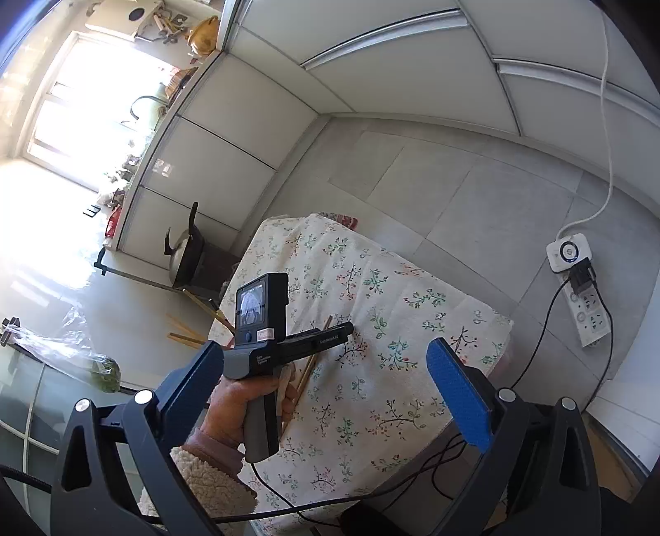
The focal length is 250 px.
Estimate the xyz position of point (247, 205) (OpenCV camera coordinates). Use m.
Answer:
(-0.440, -0.376, 1.348)

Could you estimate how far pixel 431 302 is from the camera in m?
0.284

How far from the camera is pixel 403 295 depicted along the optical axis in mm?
316

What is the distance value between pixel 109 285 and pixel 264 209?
37.39 inches

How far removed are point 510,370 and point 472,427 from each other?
45.2cm

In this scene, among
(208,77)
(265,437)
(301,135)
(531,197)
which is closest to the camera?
(265,437)

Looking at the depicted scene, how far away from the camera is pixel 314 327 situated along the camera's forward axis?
41.9 cm

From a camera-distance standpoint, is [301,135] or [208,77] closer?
[208,77]

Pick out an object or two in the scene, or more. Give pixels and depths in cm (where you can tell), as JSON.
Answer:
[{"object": "tablecloth", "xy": [392, 330], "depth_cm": 31.3}, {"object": "dark stool", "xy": [188, 256], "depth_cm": 102.7}, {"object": "chopsticks", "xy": [313, 358]}, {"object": "bagged vegetable", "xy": [90, 363]}]

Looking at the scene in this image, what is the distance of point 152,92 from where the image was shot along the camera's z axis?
1.015 metres

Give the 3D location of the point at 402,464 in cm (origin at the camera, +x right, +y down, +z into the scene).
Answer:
(9.4, 23.4, 23.5)

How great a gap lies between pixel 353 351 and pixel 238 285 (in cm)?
45.5

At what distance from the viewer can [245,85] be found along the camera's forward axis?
3.175 feet

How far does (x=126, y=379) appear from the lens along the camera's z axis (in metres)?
0.518

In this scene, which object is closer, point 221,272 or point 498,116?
point 498,116

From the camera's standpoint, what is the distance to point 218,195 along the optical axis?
1230mm

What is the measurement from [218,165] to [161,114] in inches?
25.43

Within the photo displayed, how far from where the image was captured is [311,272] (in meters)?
0.471
